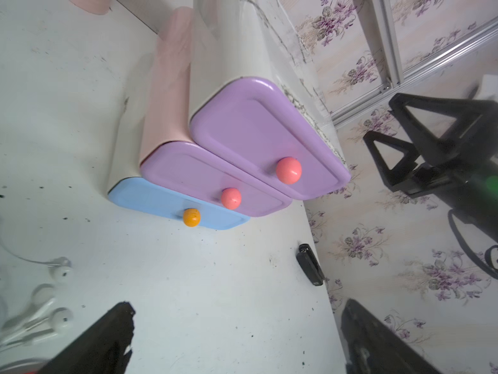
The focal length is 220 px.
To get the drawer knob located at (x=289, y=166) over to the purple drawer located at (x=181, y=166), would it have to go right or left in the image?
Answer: Left.
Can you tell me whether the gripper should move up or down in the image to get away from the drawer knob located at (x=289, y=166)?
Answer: Down.
